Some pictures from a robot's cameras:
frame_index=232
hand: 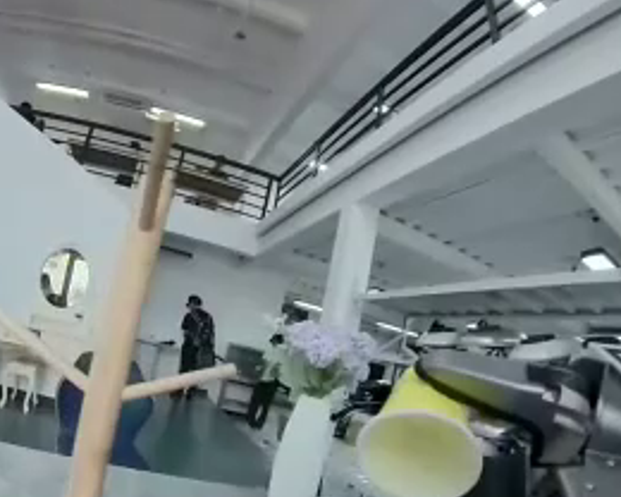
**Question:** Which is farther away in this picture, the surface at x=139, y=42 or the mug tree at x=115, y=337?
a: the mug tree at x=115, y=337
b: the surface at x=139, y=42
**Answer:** b: the surface at x=139, y=42

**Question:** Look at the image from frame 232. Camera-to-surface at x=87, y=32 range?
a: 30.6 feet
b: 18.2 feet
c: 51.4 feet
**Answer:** b: 18.2 feet

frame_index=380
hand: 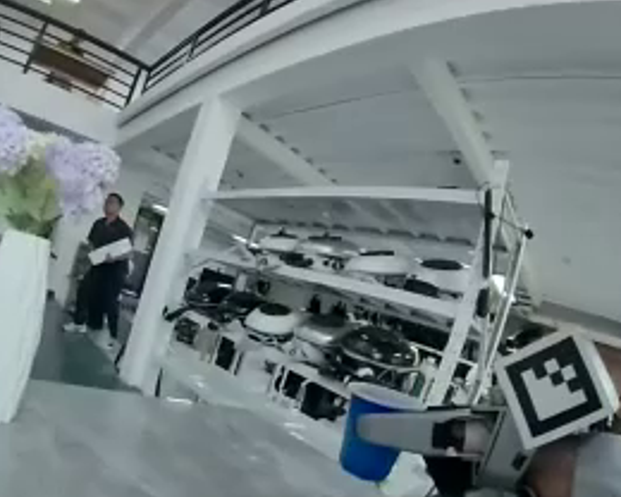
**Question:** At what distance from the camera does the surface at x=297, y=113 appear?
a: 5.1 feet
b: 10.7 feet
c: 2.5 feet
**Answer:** b: 10.7 feet

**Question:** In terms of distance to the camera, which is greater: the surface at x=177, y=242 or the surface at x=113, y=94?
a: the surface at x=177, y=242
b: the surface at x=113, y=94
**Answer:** b: the surface at x=113, y=94

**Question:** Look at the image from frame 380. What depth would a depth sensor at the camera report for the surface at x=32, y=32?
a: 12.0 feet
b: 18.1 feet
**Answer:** a: 12.0 feet

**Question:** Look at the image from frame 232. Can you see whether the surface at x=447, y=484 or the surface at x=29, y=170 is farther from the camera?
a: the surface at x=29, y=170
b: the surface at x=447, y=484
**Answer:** a: the surface at x=29, y=170

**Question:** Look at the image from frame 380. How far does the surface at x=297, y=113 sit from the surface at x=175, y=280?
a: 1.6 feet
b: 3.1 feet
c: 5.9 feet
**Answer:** c: 5.9 feet

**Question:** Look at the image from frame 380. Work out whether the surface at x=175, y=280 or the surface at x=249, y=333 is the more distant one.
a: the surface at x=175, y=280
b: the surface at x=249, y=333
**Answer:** a: the surface at x=175, y=280

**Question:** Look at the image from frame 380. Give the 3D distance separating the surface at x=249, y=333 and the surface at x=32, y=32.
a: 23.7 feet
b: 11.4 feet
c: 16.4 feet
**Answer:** c: 16.4 feet

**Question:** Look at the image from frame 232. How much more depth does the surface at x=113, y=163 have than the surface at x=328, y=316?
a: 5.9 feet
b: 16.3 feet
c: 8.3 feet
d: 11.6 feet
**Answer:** a: 5.9 feet

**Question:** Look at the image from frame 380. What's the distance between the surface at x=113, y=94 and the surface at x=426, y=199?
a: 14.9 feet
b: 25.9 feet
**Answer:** a: 14.9 feet

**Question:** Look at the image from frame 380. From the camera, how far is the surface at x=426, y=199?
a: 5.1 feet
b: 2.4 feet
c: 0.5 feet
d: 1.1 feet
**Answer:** a: 5.1 feet

